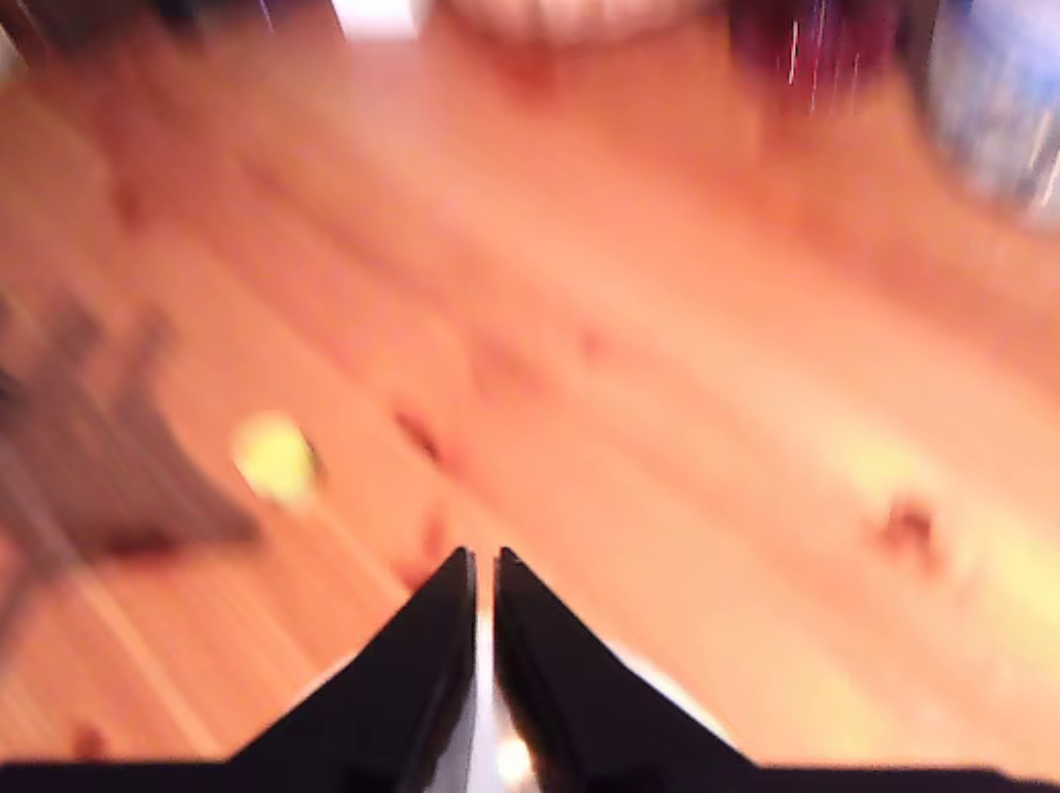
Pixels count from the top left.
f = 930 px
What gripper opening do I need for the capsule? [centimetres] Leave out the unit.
3.3

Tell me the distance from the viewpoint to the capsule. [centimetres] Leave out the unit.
42.9

